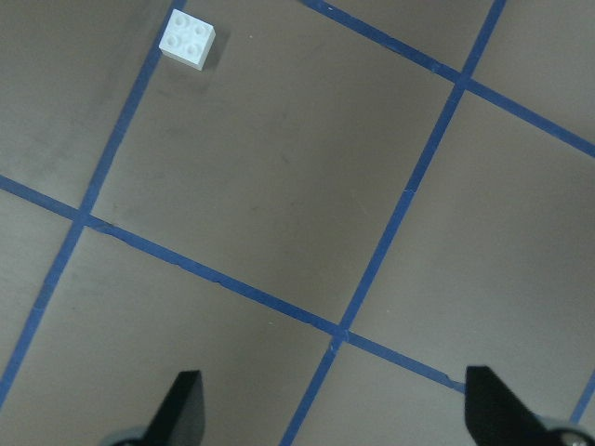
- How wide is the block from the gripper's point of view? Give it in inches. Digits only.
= 1.4
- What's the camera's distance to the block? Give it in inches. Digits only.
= 13.0
